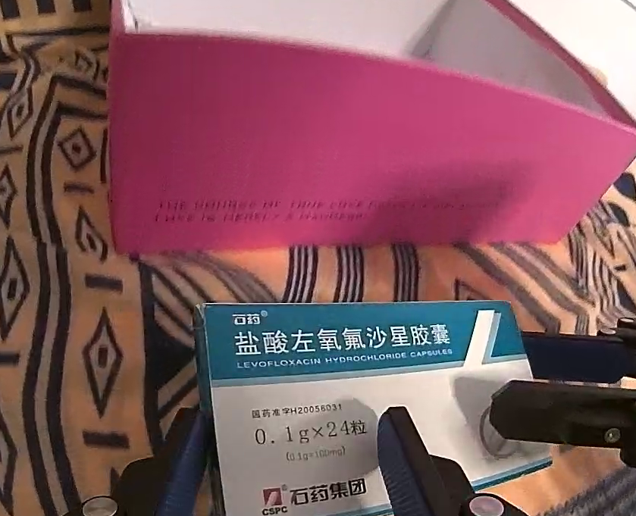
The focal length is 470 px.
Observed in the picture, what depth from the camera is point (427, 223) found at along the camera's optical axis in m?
0.24

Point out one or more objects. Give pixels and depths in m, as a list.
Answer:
- open pink box [354, 146]: 0.180 m

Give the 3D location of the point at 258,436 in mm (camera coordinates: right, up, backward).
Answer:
(-15, -45, -111)

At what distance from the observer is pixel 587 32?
0.47 m

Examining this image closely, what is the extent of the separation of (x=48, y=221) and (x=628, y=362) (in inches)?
10.00

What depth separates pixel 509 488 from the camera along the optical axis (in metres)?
0.17

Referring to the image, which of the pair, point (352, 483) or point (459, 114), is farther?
point (459, 114)

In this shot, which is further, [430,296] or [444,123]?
[430,296]

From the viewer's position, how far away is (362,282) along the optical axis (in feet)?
0.72

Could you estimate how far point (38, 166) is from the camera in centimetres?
20.7

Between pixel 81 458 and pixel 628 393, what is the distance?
17.4 centimetres

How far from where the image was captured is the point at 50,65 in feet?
0.92

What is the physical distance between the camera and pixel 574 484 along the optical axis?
0.571 ft

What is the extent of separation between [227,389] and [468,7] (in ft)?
1.28

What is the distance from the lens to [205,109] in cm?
14.6

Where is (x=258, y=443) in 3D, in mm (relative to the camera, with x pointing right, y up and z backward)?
(-15, -46, -110)

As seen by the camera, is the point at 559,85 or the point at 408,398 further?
the point at 559,85
